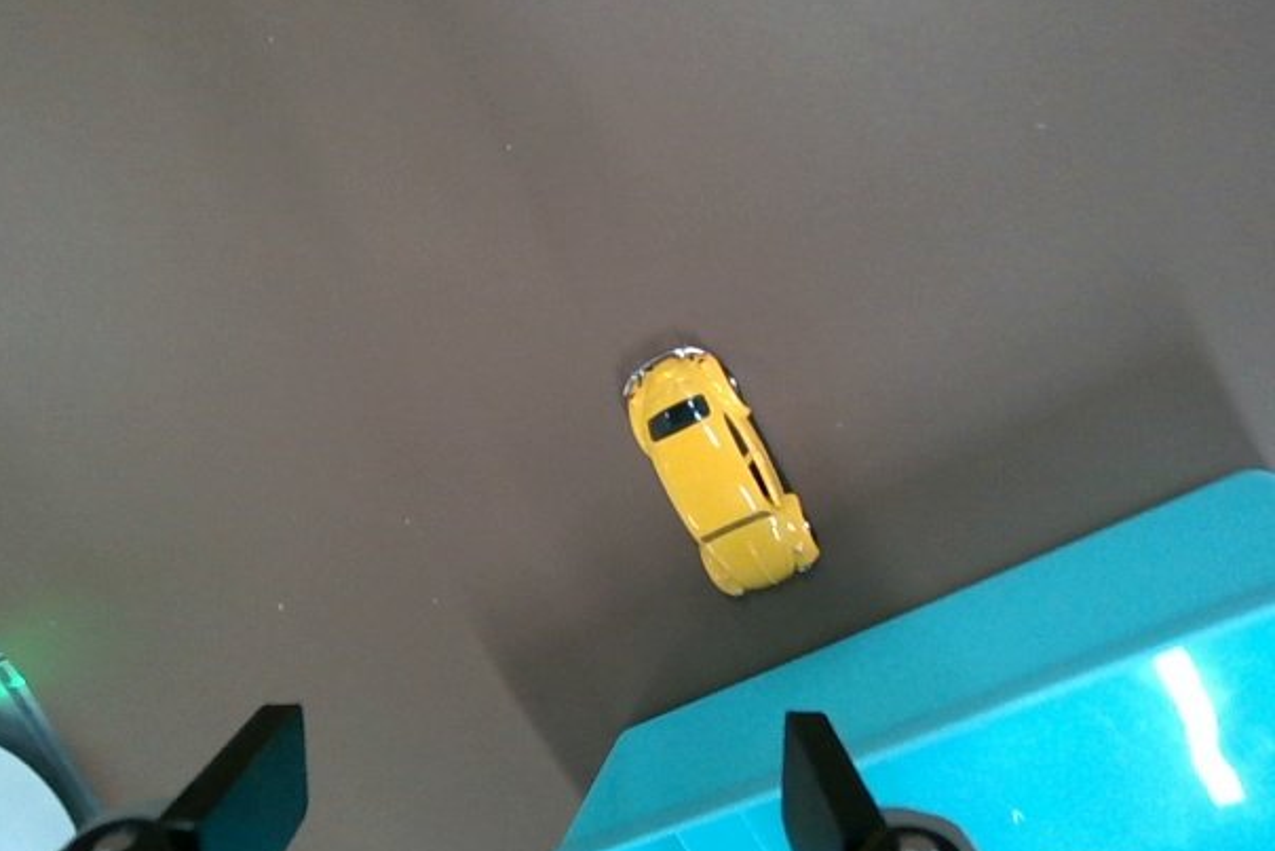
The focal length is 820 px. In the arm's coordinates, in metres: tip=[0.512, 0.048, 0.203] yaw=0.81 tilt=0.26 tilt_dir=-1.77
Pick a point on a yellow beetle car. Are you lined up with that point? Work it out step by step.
Yellow beetle car: at (691, 421)
Spot straight below the gripper: (669, 469)
Gap right in the picture ~ 0.008 m
Gap up in the picture ~ 0.020 m
Picture right, in the arm's axes = (cos(yaw), sin(yaw)) = (cos(0.81), sin(0.81)) = (0.689, 0.724)
Picture up, in the arm's axes = (-sin(yaw), cos(yaw)) = (-0.724, 0.689)
Move = gap right * picture right + gap up * picture up = 0.008 * (0.689, 0.724) + 0.020 * (-0.724, 0.689) = (-0.009, 0.020) m
New position = tip + move = (0.512, 0.048) + (-0.009, 0.020) = (0.503, 0.068) m
Distance to move = sqrt((-0.009)**2 + 0.020**2) = 0.022 m
Lined up (within 0.02 m)? 0.022 >= 0.02, so no
